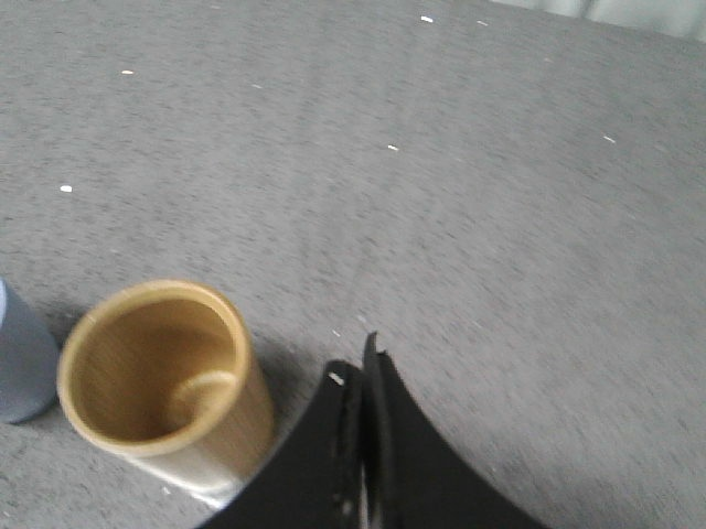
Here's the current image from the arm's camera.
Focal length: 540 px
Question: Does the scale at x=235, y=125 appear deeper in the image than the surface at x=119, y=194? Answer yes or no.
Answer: No scale in view, so I can't say.

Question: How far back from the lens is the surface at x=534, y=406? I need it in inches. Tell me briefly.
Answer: I'd say 14.4 in.

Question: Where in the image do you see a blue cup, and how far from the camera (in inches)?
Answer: x=20, y=357, 12.2 in

